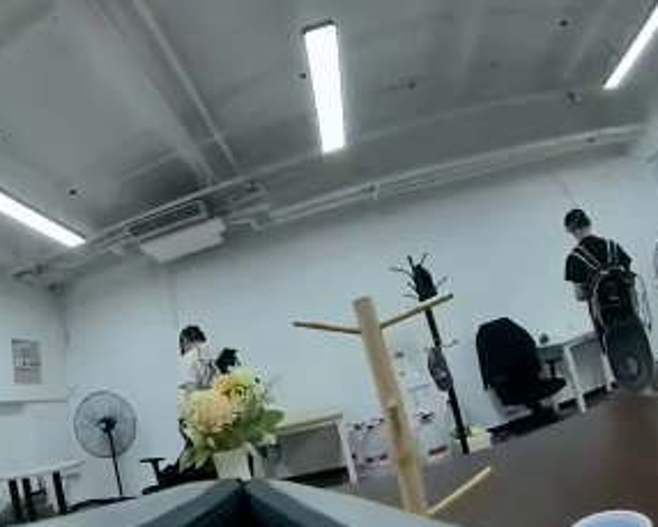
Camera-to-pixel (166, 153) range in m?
Depth: 3.06 metres.
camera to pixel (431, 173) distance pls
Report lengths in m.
Its depth is about 3.68 metres.
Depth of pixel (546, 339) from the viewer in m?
It's roughly 3.33 metres from the lens.
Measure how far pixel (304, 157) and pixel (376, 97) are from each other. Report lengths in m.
Just about 1.28 metres.
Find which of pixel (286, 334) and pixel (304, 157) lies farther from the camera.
I'd go with pixel (286, 334).
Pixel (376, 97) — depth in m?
Looks like 3.71 metres.
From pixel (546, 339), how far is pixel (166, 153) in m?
Roughly 4.16 metres in a straight line.
